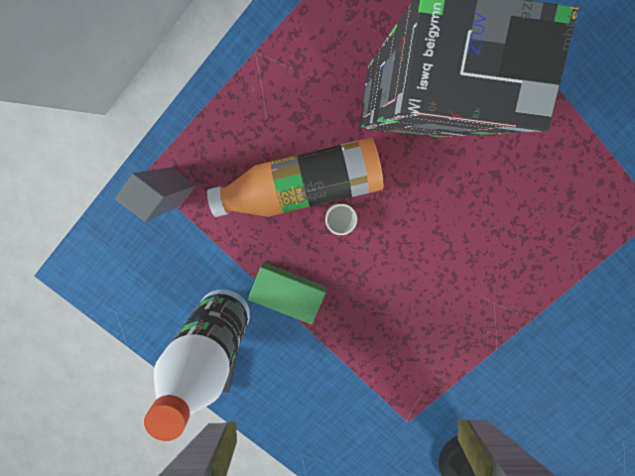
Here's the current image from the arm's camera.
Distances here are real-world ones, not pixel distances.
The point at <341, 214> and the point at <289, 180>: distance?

9 centimeters.

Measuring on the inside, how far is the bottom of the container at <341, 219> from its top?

2 centimeters.

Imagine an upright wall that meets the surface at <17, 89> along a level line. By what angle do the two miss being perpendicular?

90°.

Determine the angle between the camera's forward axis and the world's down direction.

13°.

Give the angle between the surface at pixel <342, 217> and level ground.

0°.

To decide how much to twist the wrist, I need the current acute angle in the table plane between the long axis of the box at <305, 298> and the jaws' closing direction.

24°.

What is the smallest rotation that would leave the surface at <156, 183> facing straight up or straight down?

89°.

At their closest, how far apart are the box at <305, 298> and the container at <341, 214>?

7 centimeters.

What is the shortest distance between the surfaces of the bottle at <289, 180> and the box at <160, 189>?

2 centimeters.

